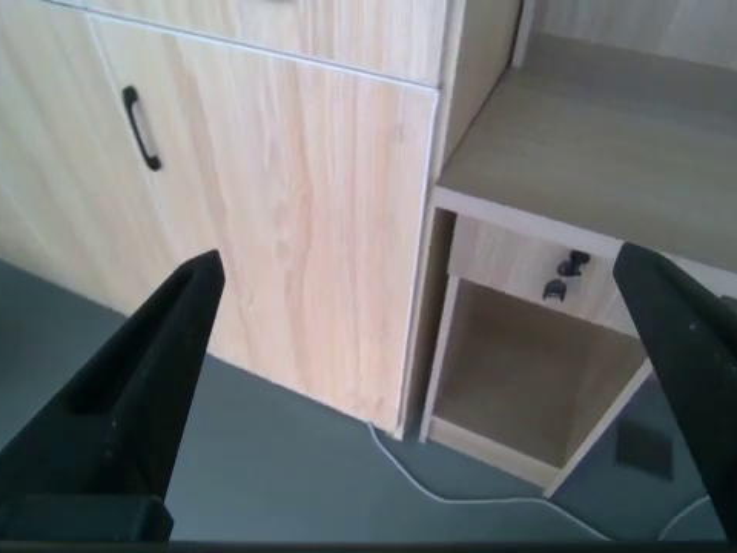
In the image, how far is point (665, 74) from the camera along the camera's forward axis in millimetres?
701

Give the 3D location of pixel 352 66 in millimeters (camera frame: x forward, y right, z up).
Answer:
(483, -14, 199)

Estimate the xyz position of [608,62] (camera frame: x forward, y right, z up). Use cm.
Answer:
(72.2, 34.7, 30.7)

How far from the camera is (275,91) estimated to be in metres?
0.535

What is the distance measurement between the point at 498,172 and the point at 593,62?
1.031 feet

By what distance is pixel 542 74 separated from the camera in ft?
2.278

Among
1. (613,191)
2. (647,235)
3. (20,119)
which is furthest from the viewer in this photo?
(20,119)

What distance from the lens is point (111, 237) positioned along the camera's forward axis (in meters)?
0.890

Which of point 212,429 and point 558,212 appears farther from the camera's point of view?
point 212,429

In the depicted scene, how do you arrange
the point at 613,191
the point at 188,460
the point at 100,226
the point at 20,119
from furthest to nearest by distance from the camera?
the point at 188,460
the point at 100,226
the point at 20,119
the point at 613,191

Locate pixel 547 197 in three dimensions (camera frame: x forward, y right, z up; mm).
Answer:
(524, 188, 82)

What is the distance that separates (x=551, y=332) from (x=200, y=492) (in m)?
0.759

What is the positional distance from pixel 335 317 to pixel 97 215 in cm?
45.2

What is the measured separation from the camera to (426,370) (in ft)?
2.861

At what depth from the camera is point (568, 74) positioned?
2.283 feet

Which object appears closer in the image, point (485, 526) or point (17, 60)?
point (17, 60)

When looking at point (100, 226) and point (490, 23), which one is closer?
point (490, 23)

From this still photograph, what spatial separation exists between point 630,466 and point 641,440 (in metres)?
0.065

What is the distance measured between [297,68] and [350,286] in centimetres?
30.2

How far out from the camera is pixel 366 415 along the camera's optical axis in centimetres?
94.6

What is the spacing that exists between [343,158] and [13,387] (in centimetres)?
95.6

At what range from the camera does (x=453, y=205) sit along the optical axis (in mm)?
538

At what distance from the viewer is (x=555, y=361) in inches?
39.14
